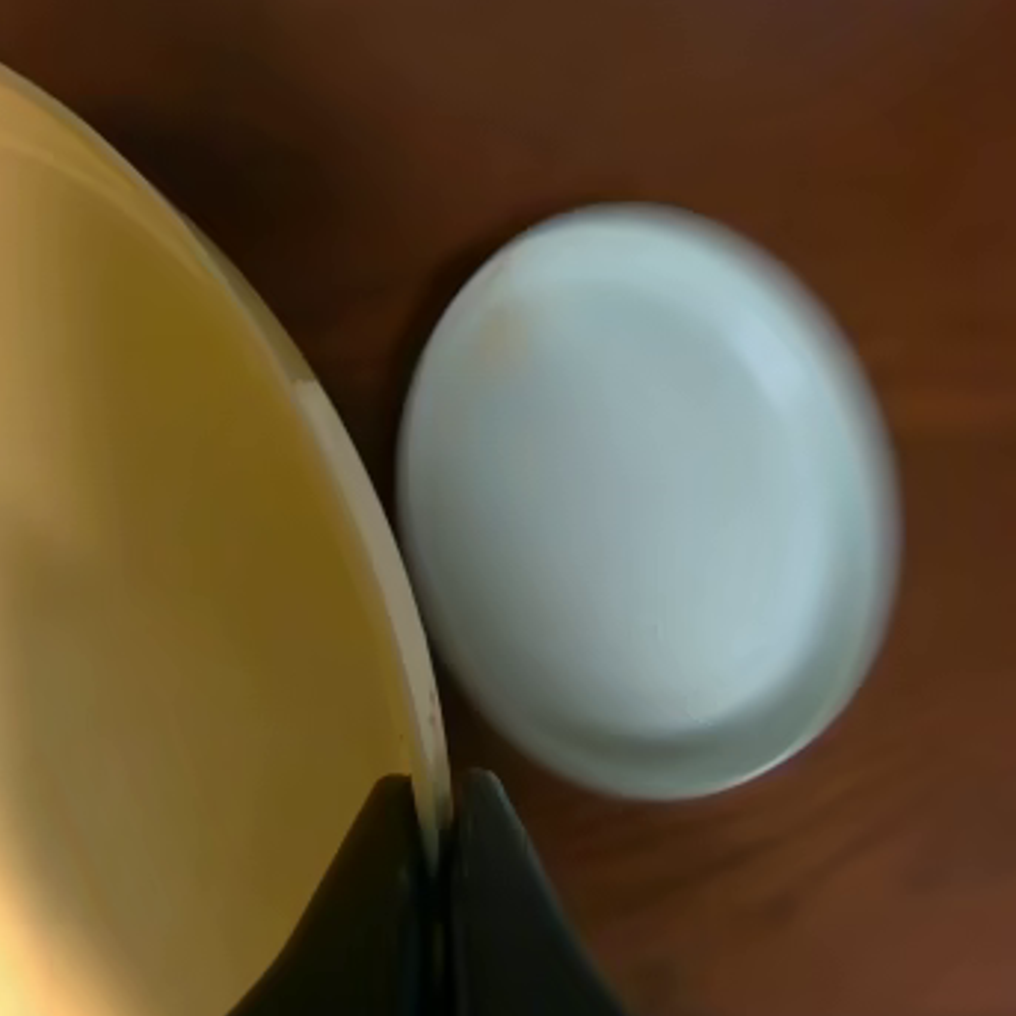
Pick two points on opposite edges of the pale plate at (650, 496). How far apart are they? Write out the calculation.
Physical size ≈ 19.3 cm
Opposite edges: (554, 221), (741, 783)
Size in pixels = sqrt((741 - 554)^2 + (783 - 221)^2) = 592 px
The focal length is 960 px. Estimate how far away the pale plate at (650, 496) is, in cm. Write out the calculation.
Distance = focal length * physical size / size in pixels = 960 * 19.3 / 592 = 31.3 cm
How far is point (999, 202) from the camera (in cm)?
43.4
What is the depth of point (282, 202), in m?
0.294
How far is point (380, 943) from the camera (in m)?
0.063
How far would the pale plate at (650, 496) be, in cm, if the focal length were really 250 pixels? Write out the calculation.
Distance = focal length * physical size / size in pixels = 250 * 19.3 / 592 = 8.2 cm
